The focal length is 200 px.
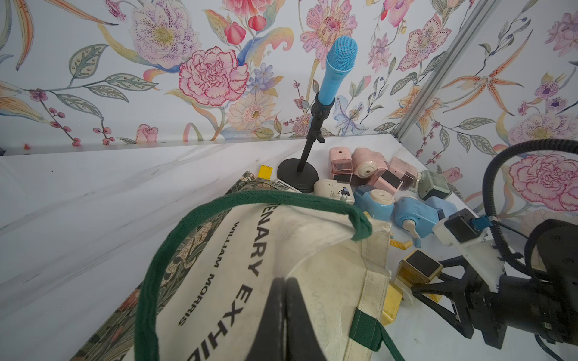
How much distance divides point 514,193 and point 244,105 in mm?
804

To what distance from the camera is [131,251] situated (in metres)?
0.33

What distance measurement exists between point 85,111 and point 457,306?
0.73 meters

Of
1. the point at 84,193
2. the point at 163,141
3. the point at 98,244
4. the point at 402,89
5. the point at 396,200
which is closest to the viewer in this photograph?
the point at 98,244

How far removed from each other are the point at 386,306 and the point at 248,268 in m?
0.29

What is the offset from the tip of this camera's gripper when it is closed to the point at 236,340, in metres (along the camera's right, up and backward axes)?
(-0.025, -0.027, -0.007)

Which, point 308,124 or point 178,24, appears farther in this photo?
point 308,124

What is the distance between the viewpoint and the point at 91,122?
1.455 ft

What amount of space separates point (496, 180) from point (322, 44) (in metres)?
0.64

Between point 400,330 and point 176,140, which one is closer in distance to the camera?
point 400,330

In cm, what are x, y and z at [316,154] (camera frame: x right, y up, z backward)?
(9.1, 6.1, -61.9)

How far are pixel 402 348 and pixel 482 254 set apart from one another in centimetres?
19.0

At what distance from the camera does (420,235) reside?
0.49m

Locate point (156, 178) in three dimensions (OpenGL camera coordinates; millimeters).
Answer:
(-277, -5, -433)

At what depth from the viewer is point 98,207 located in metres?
0.36

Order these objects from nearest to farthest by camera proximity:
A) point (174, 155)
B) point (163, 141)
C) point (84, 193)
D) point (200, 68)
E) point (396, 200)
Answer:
point (84, 193), point (200, 68), point (174, 155), point (163, 141), point (396, 200)

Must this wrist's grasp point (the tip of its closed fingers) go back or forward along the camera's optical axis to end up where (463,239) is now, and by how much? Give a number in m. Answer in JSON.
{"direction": "forward", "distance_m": 0.169}

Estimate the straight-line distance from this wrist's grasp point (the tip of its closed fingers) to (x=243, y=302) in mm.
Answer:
35

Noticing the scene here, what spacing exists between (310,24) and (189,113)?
0.35 m

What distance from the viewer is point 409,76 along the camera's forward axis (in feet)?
2.27

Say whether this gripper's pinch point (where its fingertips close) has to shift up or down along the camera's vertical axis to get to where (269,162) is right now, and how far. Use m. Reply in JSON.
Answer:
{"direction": "up", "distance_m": 0.084}

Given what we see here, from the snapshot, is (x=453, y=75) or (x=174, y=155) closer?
(x=174, y=155)

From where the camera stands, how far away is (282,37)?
467 millimetres

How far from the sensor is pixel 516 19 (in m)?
0.55

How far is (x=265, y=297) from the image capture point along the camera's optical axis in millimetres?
110

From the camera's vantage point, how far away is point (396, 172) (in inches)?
22.55

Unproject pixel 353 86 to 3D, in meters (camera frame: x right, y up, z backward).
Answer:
(0.209, 0.263, -0.635)
